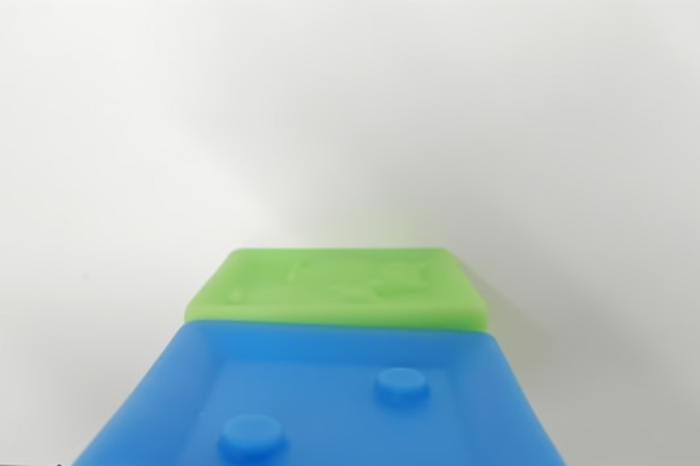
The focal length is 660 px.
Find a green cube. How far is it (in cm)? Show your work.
Position in the image: (333, 287)
Opposite edges: (208, 281), (474, 290)
Apparent size = √((474 - 208)² + (290 - 281)²) = 266 px
Real size ≈ 5.3 cm
Depth = focal length · real size / apparent size = 660 · 5.3 / 266 = 13.2 cm
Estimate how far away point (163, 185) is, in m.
0.157
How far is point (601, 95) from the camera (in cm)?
15.1
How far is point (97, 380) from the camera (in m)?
0.171
